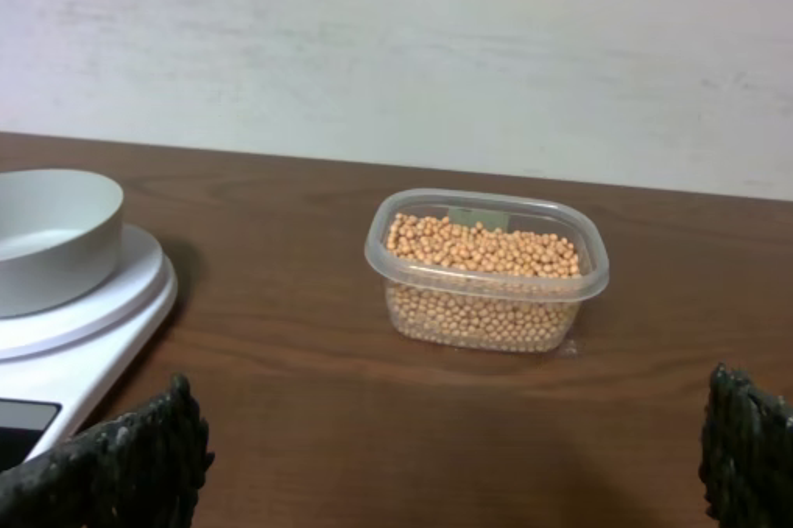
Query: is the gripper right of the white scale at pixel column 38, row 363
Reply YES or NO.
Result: YES
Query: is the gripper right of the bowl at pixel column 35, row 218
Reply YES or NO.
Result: YES
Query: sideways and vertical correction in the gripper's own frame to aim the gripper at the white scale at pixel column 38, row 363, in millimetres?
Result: Move 226 mm to the left and 101 mm down.
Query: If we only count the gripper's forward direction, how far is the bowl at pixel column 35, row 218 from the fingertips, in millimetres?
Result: The bowl at pixel column 35, row 218: 247 mm.
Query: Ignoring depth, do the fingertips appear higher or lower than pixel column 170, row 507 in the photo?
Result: In the photo, the fingertips appear higher than pixel column 170, row 507.
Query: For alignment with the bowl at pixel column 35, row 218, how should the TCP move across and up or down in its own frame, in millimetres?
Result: To center the bowl at pixel column 35, row 218 on the tool axis, the gripper moves 282 mm to the left and 52 mm down.
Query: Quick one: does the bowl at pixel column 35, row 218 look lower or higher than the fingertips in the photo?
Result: The bowl at pixel column 35, row 218 is higher in the photo.
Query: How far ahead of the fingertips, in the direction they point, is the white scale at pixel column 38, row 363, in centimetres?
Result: 15.3 cm ahead.
